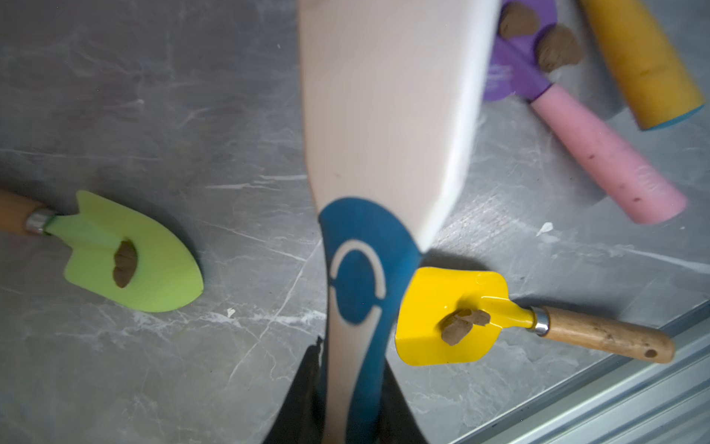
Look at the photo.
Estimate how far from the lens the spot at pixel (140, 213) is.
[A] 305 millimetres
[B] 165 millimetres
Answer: [B] 165 millimetres
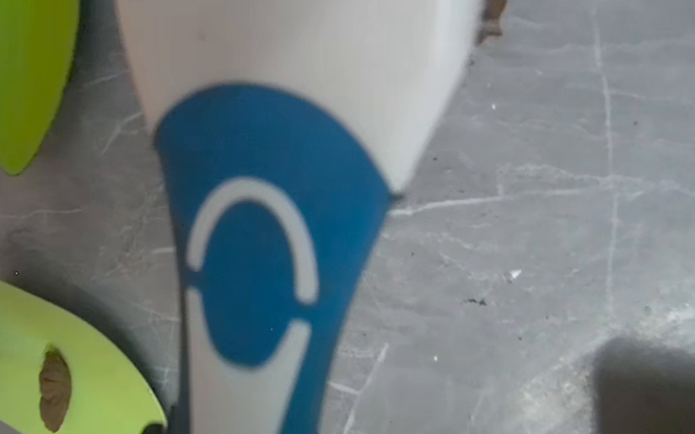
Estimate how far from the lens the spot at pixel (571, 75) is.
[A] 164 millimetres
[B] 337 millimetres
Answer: [A] 164 millimetres
